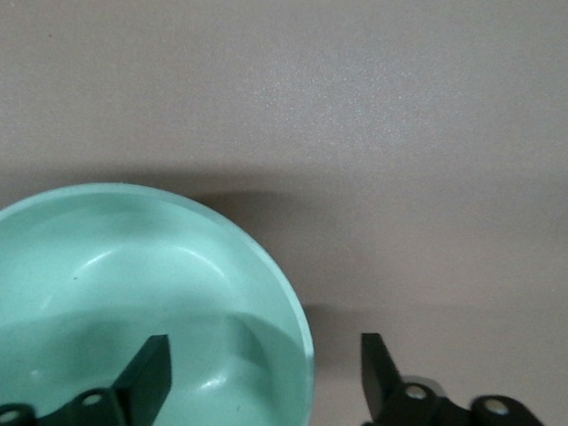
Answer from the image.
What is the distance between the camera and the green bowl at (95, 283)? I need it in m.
0.173 m
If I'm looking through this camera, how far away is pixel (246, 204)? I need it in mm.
172 mm
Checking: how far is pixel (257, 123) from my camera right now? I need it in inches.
6.5 in
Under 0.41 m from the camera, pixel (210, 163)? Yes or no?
Yes
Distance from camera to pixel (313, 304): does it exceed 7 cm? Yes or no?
Yes
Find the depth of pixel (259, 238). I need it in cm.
17.5 cm
